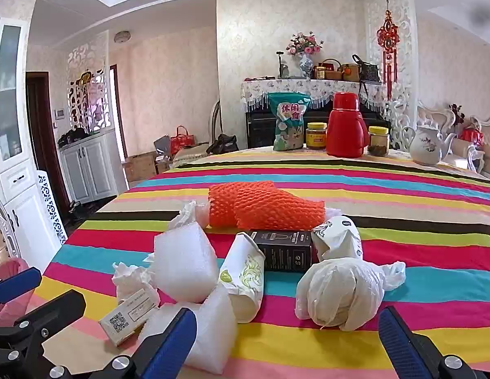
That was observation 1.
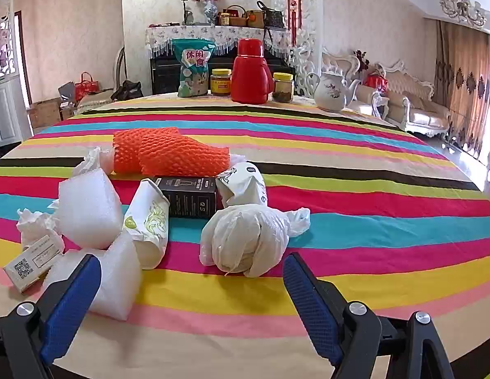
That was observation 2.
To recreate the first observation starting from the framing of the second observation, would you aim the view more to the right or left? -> left
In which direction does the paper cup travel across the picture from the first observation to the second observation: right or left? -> left
